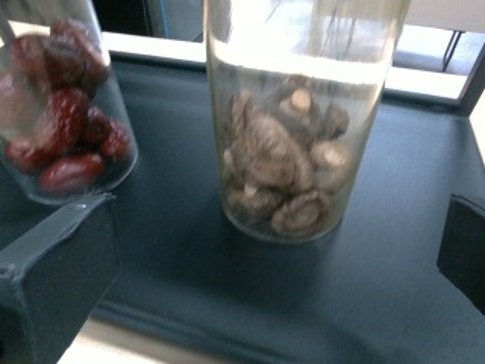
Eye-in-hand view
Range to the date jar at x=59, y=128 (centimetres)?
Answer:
around 14.6cm
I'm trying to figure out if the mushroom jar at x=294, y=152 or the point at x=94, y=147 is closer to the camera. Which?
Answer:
the mushroom jar at x=294, y=152
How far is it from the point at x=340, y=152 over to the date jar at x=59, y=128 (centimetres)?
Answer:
around 12.0cm
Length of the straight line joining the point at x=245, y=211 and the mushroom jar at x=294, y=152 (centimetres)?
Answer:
around 4.0cm
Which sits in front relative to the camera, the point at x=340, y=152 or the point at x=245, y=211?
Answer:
the point at x=340, y=152
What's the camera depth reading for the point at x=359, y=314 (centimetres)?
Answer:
around 12.7cm
